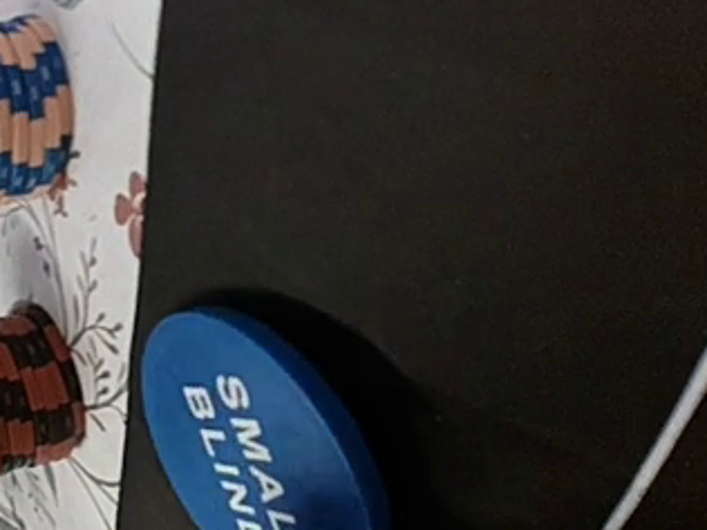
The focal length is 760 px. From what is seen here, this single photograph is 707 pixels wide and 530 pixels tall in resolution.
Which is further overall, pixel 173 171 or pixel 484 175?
pixel 173 171

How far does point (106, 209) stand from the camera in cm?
14.3

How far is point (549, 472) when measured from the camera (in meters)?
0.079

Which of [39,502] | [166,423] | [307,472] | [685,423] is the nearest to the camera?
[685,423]

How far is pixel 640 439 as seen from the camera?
71 millimetres

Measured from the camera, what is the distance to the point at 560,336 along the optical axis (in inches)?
2.92

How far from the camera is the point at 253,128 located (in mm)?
94

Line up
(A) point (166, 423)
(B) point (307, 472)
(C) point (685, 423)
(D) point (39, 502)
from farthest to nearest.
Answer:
(D) point (39, 502), (A) point (166, 423), (B) point (307, 472), (C) point (685, 423)

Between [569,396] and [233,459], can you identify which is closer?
[569,396]

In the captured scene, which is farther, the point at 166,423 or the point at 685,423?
the point at 166,423

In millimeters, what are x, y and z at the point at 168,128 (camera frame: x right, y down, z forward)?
(-27, -20, 107)

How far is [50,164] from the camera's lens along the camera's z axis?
5.75 inches

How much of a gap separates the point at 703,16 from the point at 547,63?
16mm

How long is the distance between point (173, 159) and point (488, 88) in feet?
0.177

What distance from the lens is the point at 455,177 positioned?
0.077m

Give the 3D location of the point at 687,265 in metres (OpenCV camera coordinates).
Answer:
(0.030, 0.000, 0.063)

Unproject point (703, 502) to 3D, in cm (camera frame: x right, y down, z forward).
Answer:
(3.4, 2.3, 6.7)

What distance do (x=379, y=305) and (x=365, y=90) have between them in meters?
0.025

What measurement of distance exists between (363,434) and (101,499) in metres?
0.115

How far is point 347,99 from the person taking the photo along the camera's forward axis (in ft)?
0.273

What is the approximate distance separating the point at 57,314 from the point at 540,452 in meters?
0.132

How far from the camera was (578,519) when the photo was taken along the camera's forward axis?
0.078m
